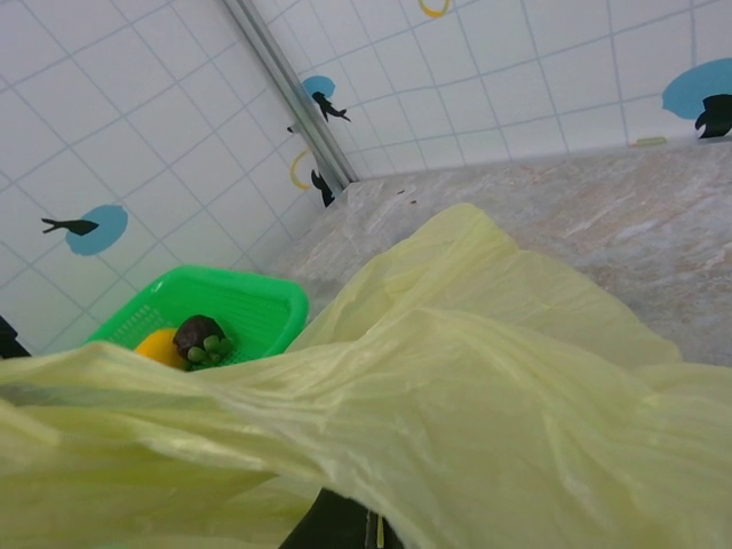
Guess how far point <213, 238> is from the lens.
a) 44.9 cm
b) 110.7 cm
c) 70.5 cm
c)
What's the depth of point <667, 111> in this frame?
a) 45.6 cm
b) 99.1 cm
a)
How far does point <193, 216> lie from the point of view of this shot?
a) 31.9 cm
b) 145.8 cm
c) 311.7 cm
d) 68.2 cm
d)
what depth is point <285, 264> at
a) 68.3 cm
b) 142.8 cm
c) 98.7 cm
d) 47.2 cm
a)
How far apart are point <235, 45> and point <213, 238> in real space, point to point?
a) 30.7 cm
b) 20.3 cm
a)
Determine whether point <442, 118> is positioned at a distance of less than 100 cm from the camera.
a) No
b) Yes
b)
